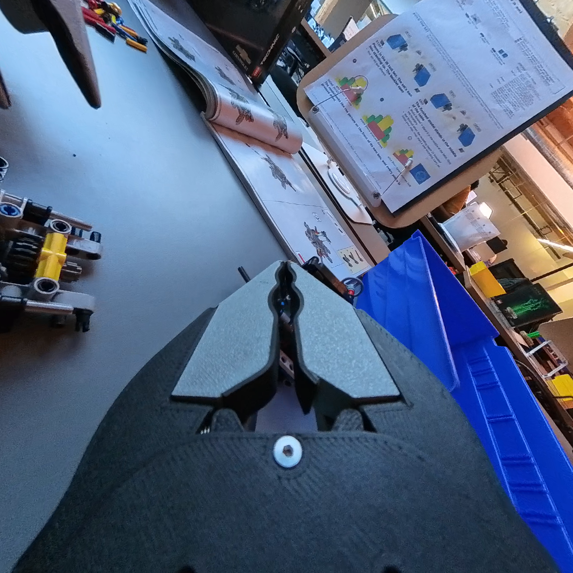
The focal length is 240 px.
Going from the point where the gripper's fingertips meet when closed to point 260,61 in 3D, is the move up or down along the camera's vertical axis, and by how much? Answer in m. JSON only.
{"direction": "up", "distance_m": 0.457}

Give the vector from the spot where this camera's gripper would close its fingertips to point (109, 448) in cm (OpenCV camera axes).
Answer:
(-3.9, 5.0, -9.9)

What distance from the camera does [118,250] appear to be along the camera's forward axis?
0.147 meters

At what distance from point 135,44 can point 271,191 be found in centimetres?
21.9

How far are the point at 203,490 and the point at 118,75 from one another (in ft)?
1.113

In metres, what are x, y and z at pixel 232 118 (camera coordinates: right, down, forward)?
(-0.069, -0.212, 0.304)

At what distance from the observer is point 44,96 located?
0.166 m

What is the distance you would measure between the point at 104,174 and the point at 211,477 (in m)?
0.200

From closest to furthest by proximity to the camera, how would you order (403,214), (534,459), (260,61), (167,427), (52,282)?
1. (167,427)
2. (52,282)
3. (534,459)
4. (403,214)
5. (260,61)

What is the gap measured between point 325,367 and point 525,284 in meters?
2.862

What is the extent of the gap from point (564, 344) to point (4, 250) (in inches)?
82.03

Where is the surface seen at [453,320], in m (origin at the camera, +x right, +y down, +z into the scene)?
(0.266, 0.055, 0.384)

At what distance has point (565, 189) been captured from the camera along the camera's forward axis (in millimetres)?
4604

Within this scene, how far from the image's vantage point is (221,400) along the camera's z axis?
0.064 m

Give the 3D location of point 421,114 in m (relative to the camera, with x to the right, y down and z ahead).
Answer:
(0.241, -0.307, 0.428)

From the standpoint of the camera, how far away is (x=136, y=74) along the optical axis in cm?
25.2

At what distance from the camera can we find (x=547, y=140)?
4685mm

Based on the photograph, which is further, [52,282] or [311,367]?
[52,282]

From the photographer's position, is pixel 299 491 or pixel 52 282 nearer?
pixel 299 491

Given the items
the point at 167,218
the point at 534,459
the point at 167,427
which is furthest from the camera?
the point at 534,459

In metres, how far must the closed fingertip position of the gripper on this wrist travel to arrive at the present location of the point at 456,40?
0.589

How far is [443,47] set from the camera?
0.426 meters

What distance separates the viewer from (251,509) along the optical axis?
1.66 inches

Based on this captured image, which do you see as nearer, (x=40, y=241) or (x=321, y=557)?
(x=321, y=557)

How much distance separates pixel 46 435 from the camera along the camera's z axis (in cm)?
9.2

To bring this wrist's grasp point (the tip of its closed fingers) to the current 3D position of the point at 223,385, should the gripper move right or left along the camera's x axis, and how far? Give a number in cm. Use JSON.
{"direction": "left", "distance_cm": 1.7}
